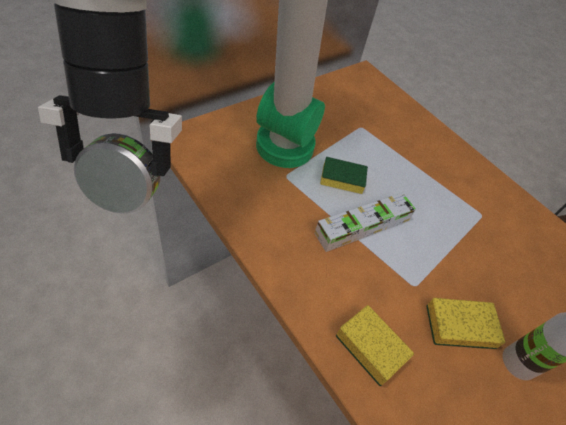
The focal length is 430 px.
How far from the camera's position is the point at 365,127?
105.7 centimetres

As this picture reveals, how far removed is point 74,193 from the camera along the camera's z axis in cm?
178.1

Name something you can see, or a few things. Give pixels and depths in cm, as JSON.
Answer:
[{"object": "sponge", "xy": [344, 175], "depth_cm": 90.6}, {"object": "box", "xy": [364, 221], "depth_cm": 81.8}, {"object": "can", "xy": [116, 173], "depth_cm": 44.6}]

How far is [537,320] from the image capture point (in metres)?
0.787

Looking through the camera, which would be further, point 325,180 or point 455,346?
point 325,180

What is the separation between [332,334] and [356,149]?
464 mm

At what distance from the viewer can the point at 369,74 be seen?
119.9cm

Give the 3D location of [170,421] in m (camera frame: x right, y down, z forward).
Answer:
(-0.347, 0.645, 1.315)

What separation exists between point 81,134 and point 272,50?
1.319 metres

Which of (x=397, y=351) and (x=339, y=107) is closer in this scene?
(x=397, y=351)

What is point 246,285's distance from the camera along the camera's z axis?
1.627 m

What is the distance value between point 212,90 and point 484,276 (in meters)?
0.722

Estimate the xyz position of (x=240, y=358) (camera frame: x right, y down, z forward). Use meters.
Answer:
(-0.147, 0.499, 1.459)

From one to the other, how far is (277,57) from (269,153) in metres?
0.218

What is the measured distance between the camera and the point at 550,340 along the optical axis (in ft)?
2.058

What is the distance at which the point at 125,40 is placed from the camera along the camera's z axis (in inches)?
14.47

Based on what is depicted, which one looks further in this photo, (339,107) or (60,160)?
(60,160)

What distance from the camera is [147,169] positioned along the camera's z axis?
446 millimetres
